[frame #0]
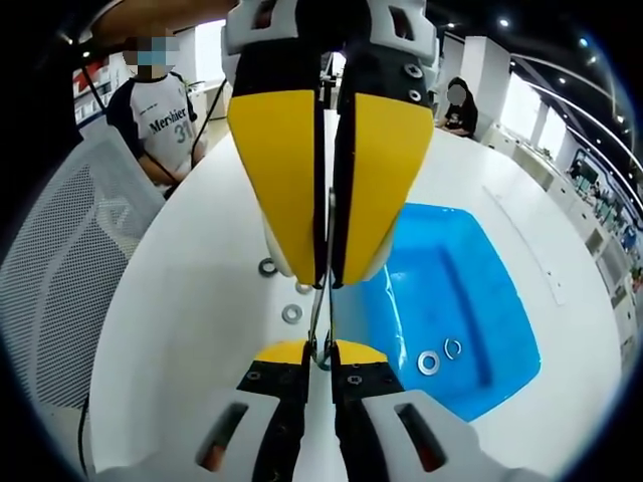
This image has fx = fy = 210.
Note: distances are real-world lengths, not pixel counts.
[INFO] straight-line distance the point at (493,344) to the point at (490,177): 476 millimeters
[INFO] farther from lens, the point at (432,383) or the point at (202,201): the point at (202,201)
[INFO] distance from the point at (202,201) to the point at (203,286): 134 millimeters
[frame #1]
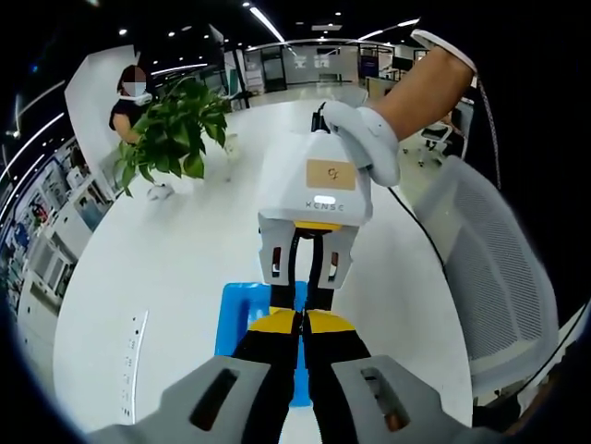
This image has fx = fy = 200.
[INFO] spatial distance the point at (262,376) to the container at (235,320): 243 millimeters
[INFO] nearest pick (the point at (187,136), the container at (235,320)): the container at (235,320)
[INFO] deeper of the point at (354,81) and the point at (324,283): the point at (354,81)
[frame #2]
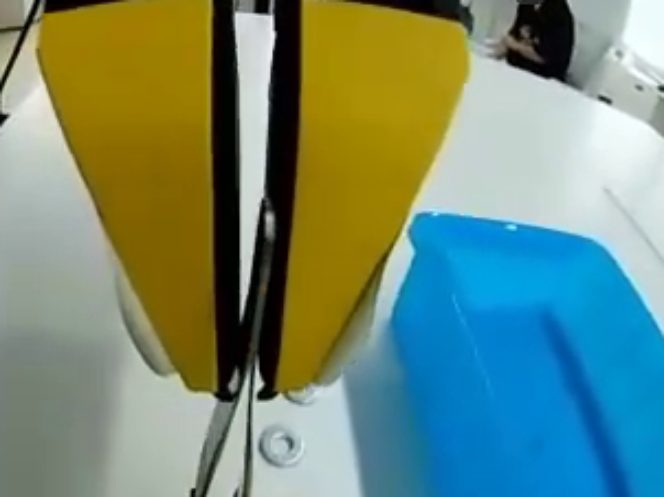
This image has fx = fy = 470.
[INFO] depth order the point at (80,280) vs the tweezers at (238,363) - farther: the point at (80,280)
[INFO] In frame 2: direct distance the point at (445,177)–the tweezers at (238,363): 313 millimeters
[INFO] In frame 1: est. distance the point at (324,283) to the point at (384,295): 171 millimeters
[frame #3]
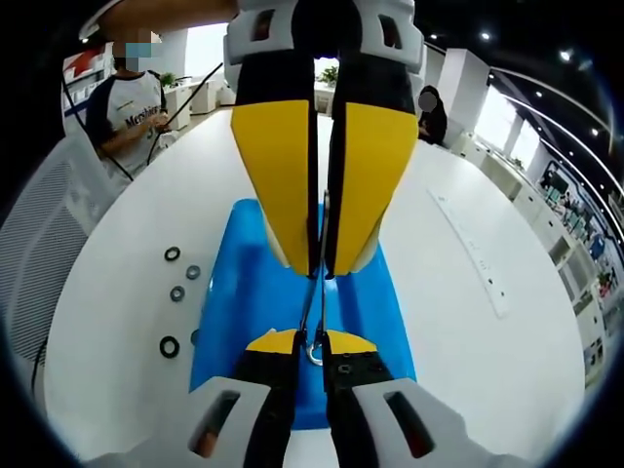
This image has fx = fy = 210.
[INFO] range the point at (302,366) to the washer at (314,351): 15 millimeters
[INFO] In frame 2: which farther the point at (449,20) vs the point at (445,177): the point at (445,177)
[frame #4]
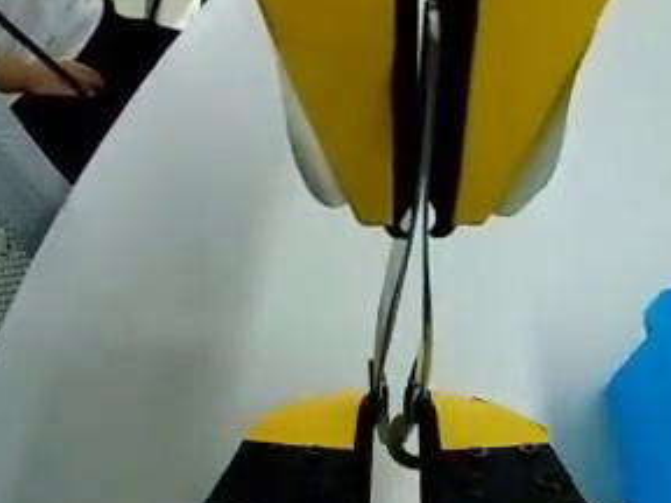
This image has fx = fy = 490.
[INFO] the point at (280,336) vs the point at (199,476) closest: the point at (199,476)
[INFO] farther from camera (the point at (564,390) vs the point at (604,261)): the point at (604,261)
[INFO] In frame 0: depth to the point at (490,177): 402 millimeters
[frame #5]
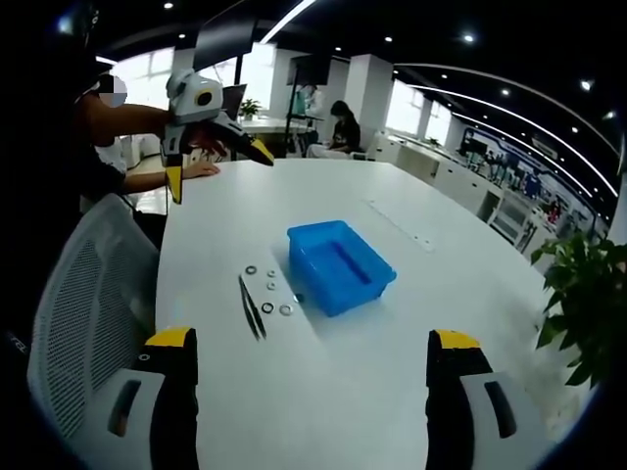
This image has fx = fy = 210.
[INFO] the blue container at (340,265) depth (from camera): 383 millimeters
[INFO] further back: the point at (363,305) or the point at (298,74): the point at (298,74)
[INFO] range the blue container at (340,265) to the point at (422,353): 217 millimeters
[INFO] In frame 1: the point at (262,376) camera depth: 49 millimeters
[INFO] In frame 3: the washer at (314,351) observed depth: 141 millimeters
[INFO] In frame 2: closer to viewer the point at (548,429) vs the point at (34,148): the point at (548,429)
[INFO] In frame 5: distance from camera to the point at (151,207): 1645 millimeters
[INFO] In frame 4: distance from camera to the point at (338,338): 186 millimeters
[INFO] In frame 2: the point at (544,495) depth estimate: 157 millimeters
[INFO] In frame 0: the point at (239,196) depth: 251 millimeters
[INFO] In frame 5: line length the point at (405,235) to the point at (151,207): 2289 millimeters
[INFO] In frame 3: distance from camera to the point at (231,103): 3442 millimeters
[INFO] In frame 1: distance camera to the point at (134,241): 424 millimeters
